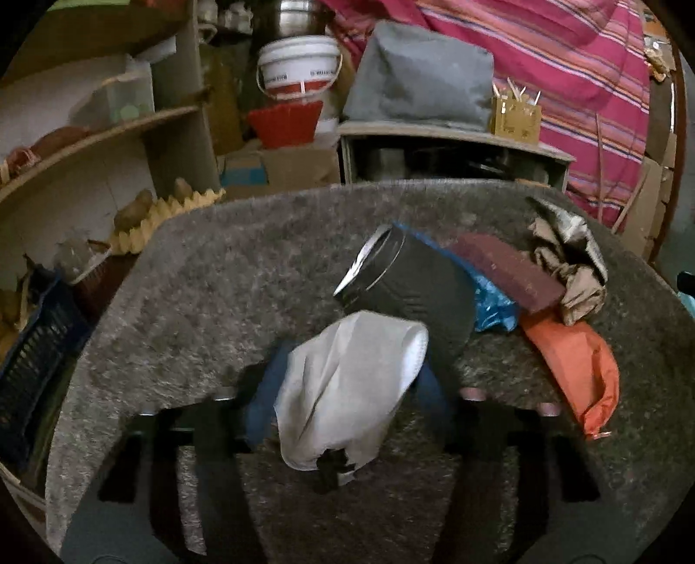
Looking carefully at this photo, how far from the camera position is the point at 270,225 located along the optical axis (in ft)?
1.01

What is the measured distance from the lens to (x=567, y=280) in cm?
15.3

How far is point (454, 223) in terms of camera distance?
29.9cm

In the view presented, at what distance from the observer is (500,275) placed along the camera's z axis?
0.15 m

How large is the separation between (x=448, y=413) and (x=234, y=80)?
104.8 centimetres

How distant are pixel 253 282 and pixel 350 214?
146 mm

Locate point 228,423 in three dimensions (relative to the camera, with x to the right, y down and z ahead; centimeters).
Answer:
(-3.5, 4.3, 6.5)

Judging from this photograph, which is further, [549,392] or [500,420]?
[549,392]

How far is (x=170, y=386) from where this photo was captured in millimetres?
146

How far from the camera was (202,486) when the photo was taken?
0.132ft

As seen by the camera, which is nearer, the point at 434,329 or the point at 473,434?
the point at 473,434

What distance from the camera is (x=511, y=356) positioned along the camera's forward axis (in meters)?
0.15

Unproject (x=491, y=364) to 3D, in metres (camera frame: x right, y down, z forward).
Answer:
(0.094, 0.057, 0.151)

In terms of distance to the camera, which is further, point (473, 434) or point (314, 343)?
point (314, 343)

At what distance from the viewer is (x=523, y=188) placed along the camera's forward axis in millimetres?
387

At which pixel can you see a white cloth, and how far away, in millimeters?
(343,390), 106 millimeters

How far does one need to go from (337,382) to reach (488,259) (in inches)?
4.97

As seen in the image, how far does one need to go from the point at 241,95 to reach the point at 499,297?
105.5cm
